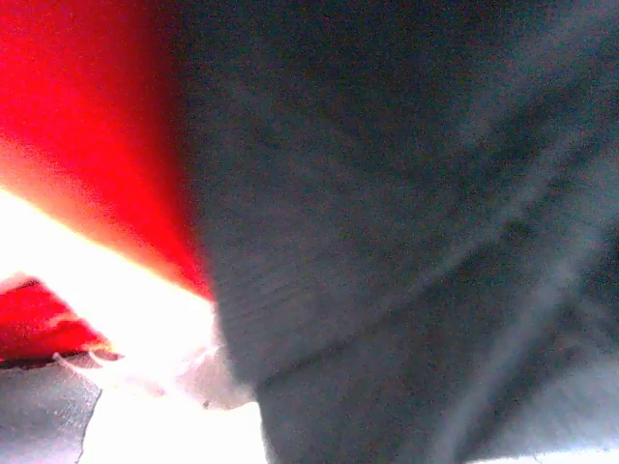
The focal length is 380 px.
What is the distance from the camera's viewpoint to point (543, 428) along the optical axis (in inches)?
2.66
